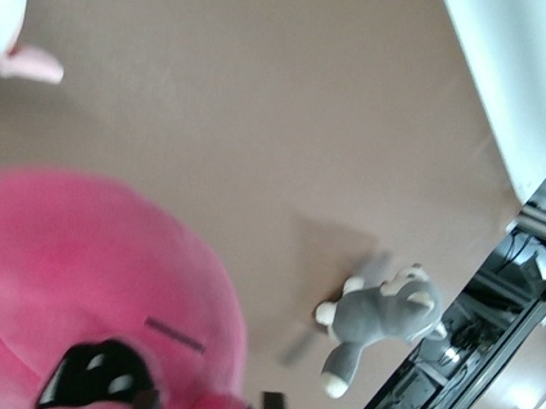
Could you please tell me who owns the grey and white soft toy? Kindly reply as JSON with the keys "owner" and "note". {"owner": null, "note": "The photo can't show who owns the toy."}
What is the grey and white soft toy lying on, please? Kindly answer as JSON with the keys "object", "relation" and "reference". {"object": "grey and white soft toy", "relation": "on", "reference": "brownish flat surface"}
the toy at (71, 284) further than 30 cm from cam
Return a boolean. false
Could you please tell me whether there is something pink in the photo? Yes, there is a pink plush item in the photo.
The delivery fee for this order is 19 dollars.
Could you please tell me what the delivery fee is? 19 dollars
